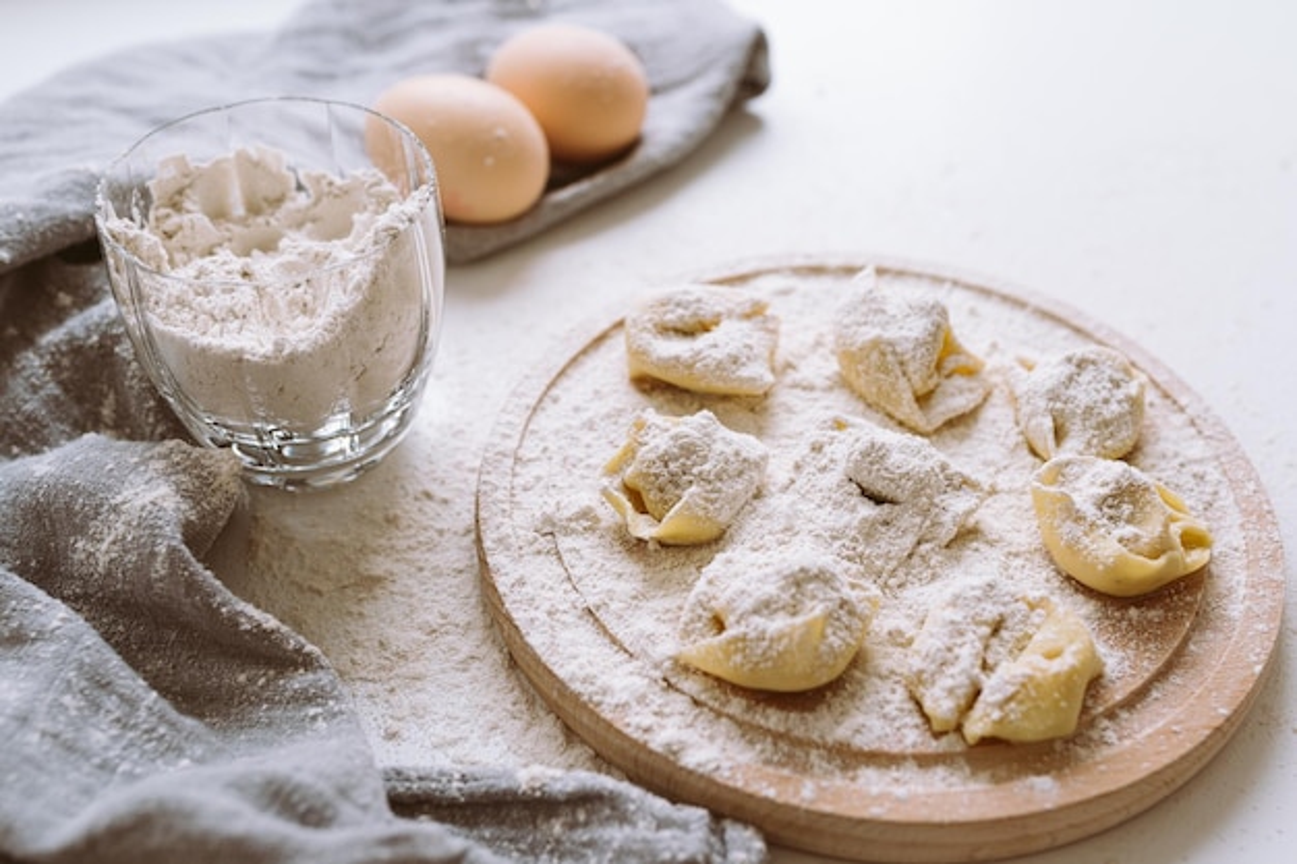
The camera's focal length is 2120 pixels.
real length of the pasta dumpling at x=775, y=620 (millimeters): 43
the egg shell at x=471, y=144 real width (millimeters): 39
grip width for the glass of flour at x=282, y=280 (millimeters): 82
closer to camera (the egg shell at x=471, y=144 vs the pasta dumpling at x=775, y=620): pasta dumpling
